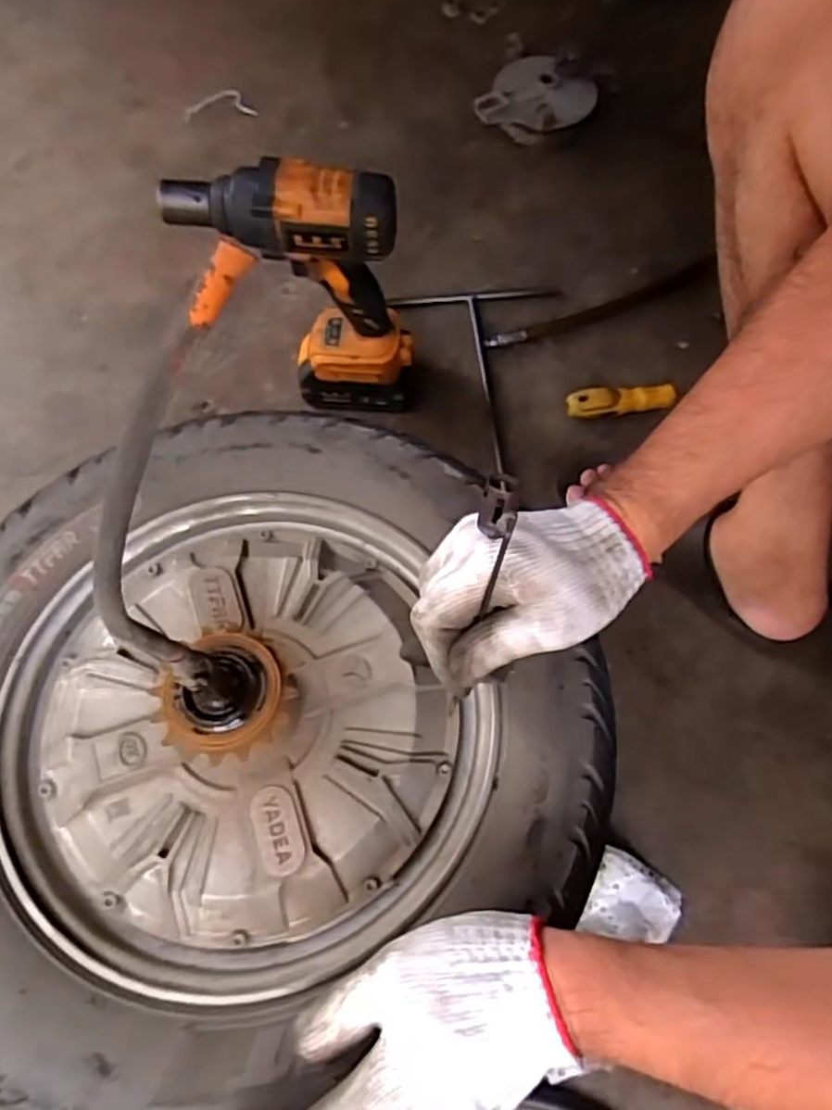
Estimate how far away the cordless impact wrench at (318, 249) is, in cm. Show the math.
Edges: (161, 215), (397, 215)
Physical size parallel to the image plane ≈ 21.2 cm
Size in the image = 397 − 161 = 236 px
Focal length ≈ 720 px
Depth = focal length × physical size / size in the image = 720 × 21.2 / 236 = 64.7 cm
